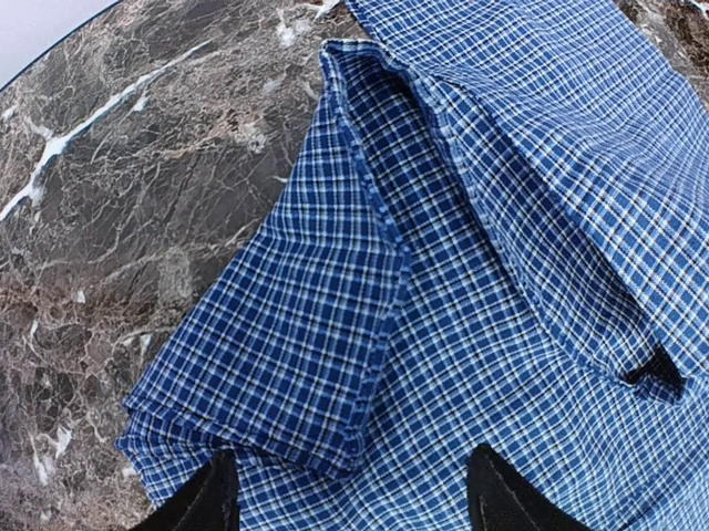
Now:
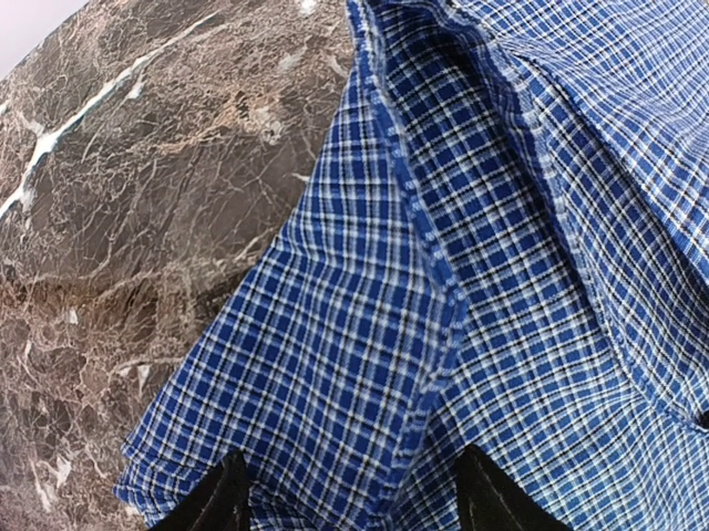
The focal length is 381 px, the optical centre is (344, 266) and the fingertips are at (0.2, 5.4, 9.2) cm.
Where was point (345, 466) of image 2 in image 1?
[320, 397]
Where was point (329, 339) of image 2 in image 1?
[304, 296]
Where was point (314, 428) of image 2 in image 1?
[288, 370]
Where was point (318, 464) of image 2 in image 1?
[292, 400]
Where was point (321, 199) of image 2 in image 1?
[299, 193]
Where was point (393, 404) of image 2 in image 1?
[359, 338]
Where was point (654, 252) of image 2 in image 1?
[568, 235]
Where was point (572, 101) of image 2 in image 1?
[490, 116]
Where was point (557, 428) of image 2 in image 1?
[492, 379]
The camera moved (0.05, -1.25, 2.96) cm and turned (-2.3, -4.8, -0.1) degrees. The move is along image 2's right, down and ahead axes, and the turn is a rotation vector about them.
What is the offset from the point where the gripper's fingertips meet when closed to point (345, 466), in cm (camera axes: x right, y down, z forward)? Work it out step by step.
Same point in image 1: (320, 397)
Lens distortion: too large to triangulate
Depth by eye ≈ 7.8 cm
Right of the camera ≈ 0.0 cm
Down from the camera ≈ 4.5 cm
From the fingertips = (right, down, depth) − fingertips = (0.0, 4.5, 7.8) − (0.2, 5.4, 9.2) = (-0.2, -0.9, -1.4) cm
If I closed now, would that point be between the fingertips? maybe
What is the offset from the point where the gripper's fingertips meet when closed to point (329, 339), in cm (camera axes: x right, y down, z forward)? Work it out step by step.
Same point in image 1: (304, 296)
Lens distortion: small
With the camera's turn undone = (304, 296) rotated by (2.3, 4.8, 0.1) degrees = (336, 280)
Disparity in y = 280 − 339 = -59 px
Pixels from centre = 280 − 266 = 14 px
Depth = (focal length × move down − pixels from centre × move ahead) ÷ disparity = (381 × (-1.25) − 14 × 2.96) ÷ (-59) = (-476.25 − 41.44) ÷ (-59) = -517.69 ÷ (-59) = 8.8 cm
Right of the camera = (x − centre x) × depth ÷ focal length = (329 − 344) × 8.8 ÷ 381 = -0.3 cm
Down from the camera = (y − centre y) × depth ÷ focal length = (339 − 266) × 8.8 ÷ 381 = 1.7 cm
From the fingertips = (right, down, depth) − fingertips = (-0.3, 1.7, 8.8) − (0.2, 5.4, 9.2) = (-0.5, -3.7, -0.4) cm
If I closed now, would that point be between the fingertips? no
